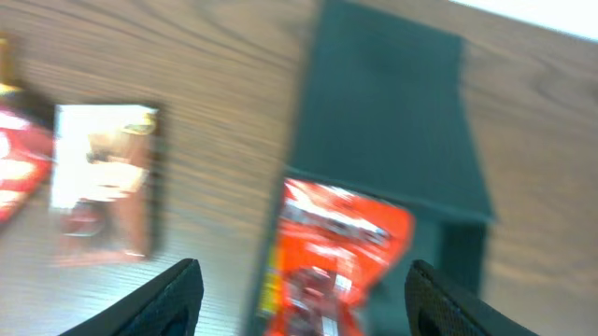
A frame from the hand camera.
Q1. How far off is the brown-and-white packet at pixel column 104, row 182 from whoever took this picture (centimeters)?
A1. Looks like 27.6 cm.

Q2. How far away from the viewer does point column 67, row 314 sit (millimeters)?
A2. The camera is 282 mm from point column 67, row 314.

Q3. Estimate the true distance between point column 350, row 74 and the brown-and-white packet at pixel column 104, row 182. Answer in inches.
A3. ~10.8 in

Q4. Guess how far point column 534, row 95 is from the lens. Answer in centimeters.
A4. It's 40.1 cm away.

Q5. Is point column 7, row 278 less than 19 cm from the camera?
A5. no

